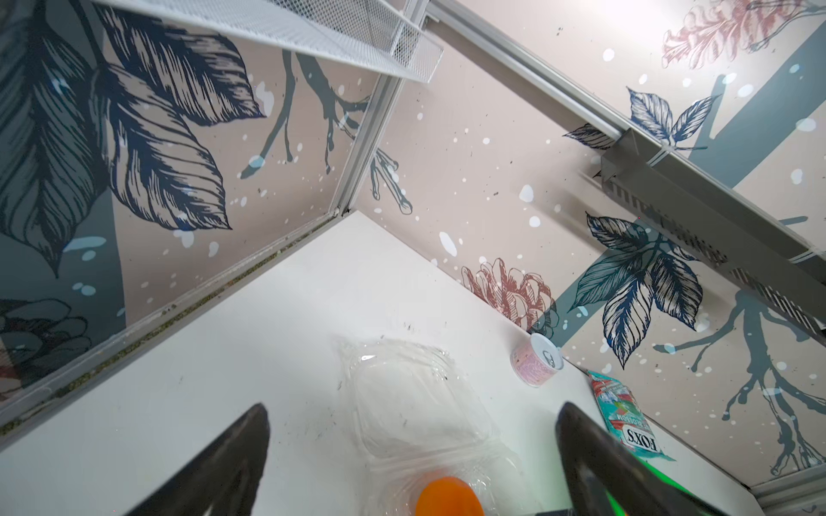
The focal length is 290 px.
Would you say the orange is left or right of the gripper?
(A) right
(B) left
A
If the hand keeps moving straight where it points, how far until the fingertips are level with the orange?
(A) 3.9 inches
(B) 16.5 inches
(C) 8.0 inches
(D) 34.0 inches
A
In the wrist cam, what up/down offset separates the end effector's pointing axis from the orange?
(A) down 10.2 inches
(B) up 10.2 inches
A
